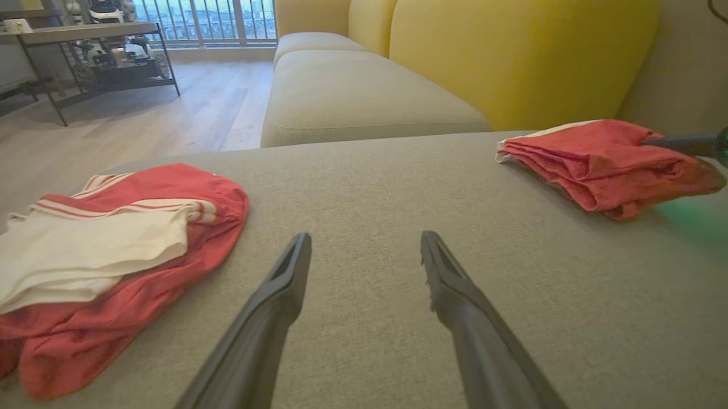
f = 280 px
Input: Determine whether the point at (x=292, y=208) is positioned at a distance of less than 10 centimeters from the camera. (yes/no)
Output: no
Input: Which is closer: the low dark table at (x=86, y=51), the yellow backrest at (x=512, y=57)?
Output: yellow backrest
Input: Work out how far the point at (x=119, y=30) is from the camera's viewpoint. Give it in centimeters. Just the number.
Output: 151.5
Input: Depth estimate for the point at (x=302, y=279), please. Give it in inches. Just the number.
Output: 3.5
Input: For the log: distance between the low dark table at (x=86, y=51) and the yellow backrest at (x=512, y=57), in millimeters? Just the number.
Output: 3032
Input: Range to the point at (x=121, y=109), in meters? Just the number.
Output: 1.708
